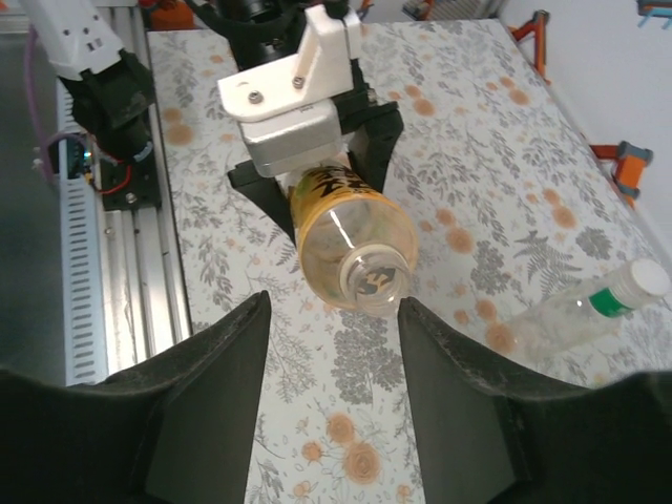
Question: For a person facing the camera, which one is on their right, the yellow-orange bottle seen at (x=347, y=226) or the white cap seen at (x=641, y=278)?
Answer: the yellow-orange bottle

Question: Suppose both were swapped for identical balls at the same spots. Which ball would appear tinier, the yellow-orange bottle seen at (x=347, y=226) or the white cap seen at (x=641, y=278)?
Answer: the white cap

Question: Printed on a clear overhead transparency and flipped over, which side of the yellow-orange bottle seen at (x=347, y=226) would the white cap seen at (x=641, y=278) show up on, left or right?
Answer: left

